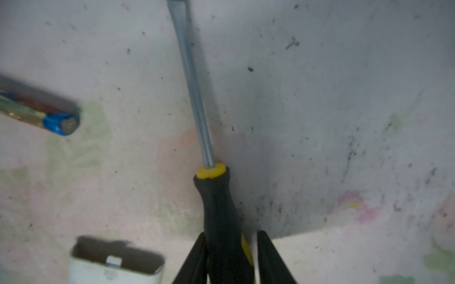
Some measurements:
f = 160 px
<question>does the black-and-yellow screwdriver handle near (229, 262) fall within 0.3 inches of gripper tips
Reply YES or NO.</question>
<answer>NO</answer>
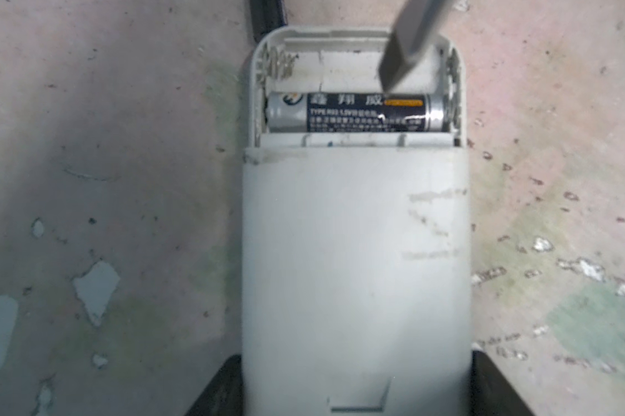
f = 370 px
<question>does the battery near (296, 112) fall within 4.9 inches of gripper tips
Reply YES or NO.</question>
<answer>YES</answer>
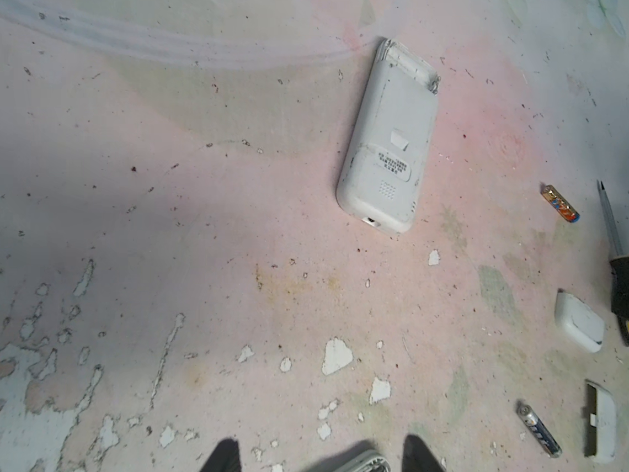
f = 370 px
<question>does the copper-brown battery near (549, 192) fall within 10 inches of gripper tips
Reply YES or NO.</question>
<answer>NO</answer>
